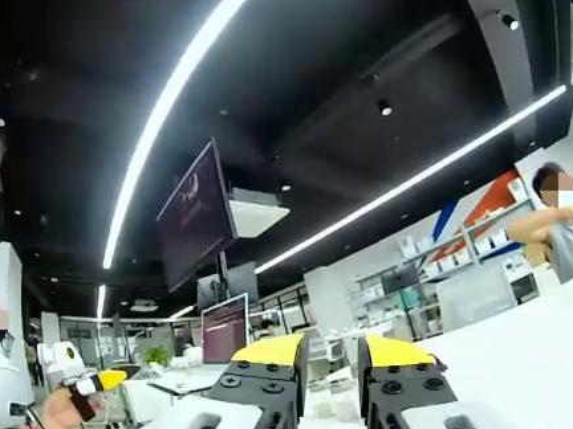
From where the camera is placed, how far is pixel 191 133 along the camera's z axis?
2.79 m

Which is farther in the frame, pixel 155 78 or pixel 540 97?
pixel 540 97

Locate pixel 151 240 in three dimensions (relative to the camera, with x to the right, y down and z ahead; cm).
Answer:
(-233.6, 44.0, 441.4)

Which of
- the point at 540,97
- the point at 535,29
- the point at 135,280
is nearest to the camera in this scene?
the point at 535,29

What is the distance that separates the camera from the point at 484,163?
4082 millimetres

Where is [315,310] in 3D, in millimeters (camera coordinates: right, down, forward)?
(557, 2037, 5661)

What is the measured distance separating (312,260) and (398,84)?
4109 mm

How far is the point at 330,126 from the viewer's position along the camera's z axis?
3.08 m

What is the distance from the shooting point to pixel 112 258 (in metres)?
4.27

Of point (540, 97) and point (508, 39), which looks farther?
point (540, 97)

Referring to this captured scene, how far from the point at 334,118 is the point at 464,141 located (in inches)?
90.34

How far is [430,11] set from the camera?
1791mm

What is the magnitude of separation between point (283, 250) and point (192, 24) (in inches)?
170.67

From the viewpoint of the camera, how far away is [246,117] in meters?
2.77

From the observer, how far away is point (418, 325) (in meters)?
4.61

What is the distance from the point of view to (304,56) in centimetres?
224.2

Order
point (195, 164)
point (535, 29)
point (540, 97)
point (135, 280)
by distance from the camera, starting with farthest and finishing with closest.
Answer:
1. point (135, 280)
2. point (540, 97)
3. point (535, 29)
4. point (195, 164)

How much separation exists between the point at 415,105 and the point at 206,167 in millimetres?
2912

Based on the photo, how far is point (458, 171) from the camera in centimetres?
423.5

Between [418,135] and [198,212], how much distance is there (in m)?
3.39

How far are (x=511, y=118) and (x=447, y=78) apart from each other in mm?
1226

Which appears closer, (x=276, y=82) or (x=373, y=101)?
(x=276, y=82)

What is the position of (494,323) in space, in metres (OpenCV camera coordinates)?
(0.725, 0.408, 0.744)
